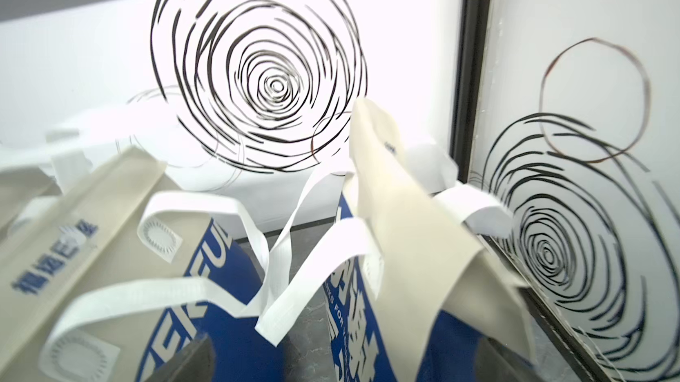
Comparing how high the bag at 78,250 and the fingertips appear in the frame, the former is higher.
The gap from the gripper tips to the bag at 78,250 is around 15 centimeters.
